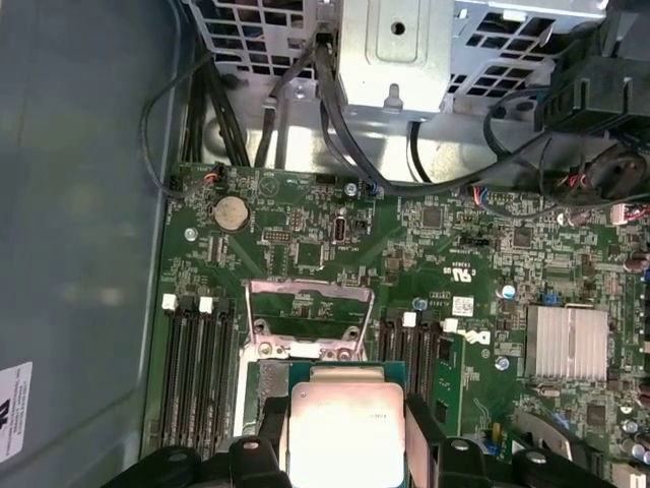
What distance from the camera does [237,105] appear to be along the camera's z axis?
0.269 meters

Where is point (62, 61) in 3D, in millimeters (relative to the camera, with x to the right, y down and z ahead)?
(-87, -62, 132)

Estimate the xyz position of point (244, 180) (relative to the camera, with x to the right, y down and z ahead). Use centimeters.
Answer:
(-4.8, -4.1, 24.7)

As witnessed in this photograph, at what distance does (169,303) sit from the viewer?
221 mm

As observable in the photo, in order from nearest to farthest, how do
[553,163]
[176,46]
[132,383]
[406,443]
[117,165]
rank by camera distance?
[406,443] < [117,165] < [132,383] < [176,46] < [553,163]

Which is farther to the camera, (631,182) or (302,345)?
(631,182)

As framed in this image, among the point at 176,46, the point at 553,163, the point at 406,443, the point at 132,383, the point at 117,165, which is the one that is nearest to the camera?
the point at 406,443

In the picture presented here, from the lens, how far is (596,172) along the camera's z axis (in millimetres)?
250

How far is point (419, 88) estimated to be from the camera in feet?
0.561

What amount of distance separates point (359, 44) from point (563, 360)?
20.8 centimetres

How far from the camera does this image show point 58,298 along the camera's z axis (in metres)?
0.146

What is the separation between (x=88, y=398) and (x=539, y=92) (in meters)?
0.292

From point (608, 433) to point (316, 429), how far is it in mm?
209

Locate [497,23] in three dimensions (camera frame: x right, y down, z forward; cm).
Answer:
(8.3, -10.7, 19.1)

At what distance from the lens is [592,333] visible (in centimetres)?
23.8

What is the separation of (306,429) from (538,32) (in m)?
0.210

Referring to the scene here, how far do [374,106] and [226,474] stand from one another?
0.143 metres

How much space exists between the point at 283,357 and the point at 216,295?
54 millimetres

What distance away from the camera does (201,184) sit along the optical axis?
0.742 ft

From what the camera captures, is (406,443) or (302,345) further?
(302,345)

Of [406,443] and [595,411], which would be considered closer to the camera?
[406,443]

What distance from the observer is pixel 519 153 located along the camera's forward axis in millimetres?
235

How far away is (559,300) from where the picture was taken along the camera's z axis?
9.77 inches
